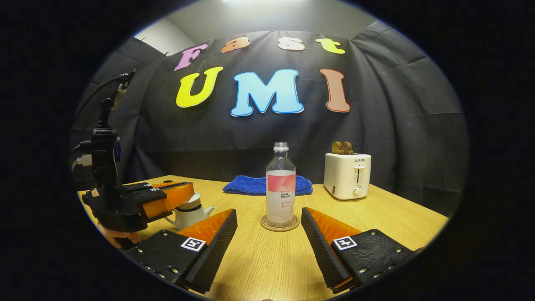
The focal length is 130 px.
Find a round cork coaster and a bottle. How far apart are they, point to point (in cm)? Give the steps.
Round cork coaster: pixel (279, 229), depth ≈ 24.1 cm
Bottle: pixel (281, 167), depth ≈ 24.6 cm
Offset across the image ≈ 15.2 cm
Depth offset = 24.6 - 24.1 = 0.5 cm
Straight-line distance = √(offset across the image² + depth offset²) = √(15.2² + 0.5²) = 15.2 cm
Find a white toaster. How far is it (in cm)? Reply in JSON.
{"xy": [348, 167], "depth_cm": 35.2}
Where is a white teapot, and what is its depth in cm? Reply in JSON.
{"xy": [190, 213], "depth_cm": 18.9}
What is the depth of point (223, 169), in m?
0.675
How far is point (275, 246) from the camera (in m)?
0.188
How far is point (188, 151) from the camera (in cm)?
69.4
